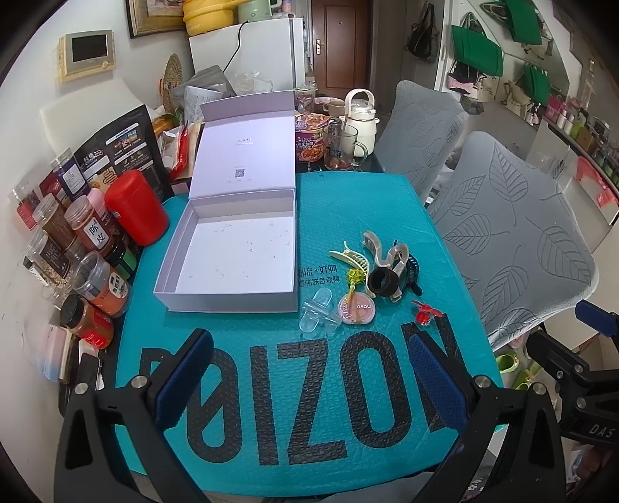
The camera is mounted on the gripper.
Taking depth into account, what's the distance between the spot at pixel [291, 325] and the spot at pixel [281, 96]? Reply in plain English. -> About 47.4cm, straight-line.
Range to the pink compact at [357, 308]? Reply in plain English. -> 33.6cm from the camera.
Depth of the red clip at [424, 312] from the viewer? Reply in plain English. -> Maybe 32.1cm.
Which of the open white box at [232, 259] or the spot at pixel [211, 96] is the shorter distance from the camera? Reply in plain English. -> The open white box at [232, 259] is closer.
Need depth of the red canister at [135, 207] from the camera. Reply in plain English. -> Roughly 37.0cm.
Say the depth of the teal mat at [348, 217]. Reply in plain English. -> It's 45.9cm away.
What is the distance between the open white box at [232, 259] and the red canister at [135, 207], measured point to point? Reply in plain English. -> Close to 23.4cm.
